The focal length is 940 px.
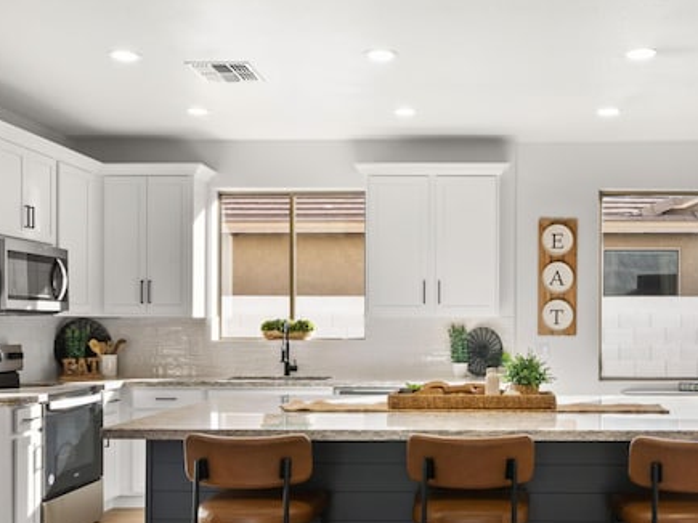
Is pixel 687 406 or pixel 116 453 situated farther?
pixel 116 453

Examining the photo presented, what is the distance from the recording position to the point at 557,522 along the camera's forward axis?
3818mm

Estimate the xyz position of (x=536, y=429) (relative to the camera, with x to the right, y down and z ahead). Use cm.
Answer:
(72, 64, 352)

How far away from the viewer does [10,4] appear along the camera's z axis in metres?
4.44

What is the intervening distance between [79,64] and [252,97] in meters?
1.08

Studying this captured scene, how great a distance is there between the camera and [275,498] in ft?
12.1

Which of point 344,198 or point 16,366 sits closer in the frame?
point 16,366

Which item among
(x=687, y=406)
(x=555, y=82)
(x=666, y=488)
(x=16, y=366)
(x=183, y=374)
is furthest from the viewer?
(x=183, y=374)

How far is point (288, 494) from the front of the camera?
3.46 meters

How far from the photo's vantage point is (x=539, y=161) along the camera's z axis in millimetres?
7280

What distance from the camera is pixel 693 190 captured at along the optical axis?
7.07 metres

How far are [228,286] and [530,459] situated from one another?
474 cm

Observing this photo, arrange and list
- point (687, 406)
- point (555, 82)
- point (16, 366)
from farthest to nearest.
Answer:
point (16, 366) > point (555, 82) > point (687, 406)

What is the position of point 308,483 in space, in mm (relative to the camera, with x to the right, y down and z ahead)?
(-162, 937, 3982)

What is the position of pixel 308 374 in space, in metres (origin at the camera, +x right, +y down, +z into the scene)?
(-0.30, 0.89, 7.44)

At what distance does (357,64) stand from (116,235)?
9.42 ft

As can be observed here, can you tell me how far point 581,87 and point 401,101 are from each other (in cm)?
118

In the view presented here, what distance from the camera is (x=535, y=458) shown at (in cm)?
366

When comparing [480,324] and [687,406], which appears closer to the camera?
[687,406]

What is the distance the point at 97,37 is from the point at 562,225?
377cm

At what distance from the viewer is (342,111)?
6.43m

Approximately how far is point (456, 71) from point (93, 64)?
6.50 ft

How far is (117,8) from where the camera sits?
4.43m
